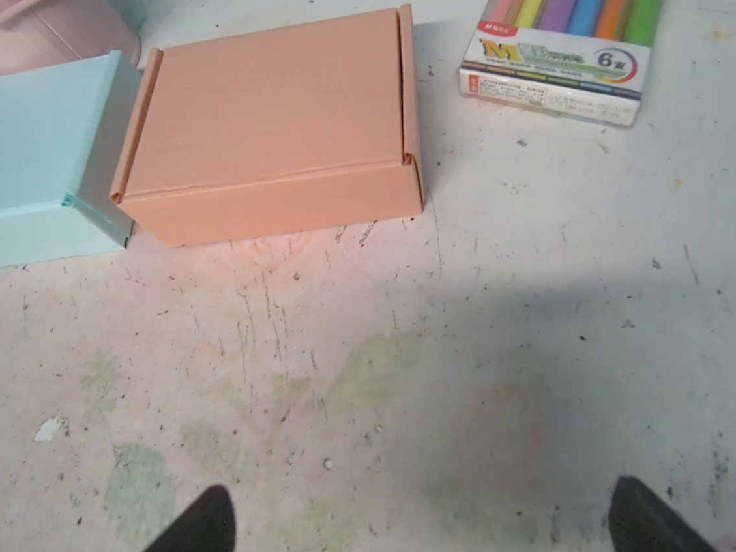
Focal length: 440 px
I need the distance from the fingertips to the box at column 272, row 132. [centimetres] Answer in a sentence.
I estimate 18.4 cm.
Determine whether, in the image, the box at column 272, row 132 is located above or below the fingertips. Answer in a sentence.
In the image, the box at column 272, row 132 is above the fingertips.
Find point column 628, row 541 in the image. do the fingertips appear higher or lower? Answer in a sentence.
The fingertips are higher in the image.
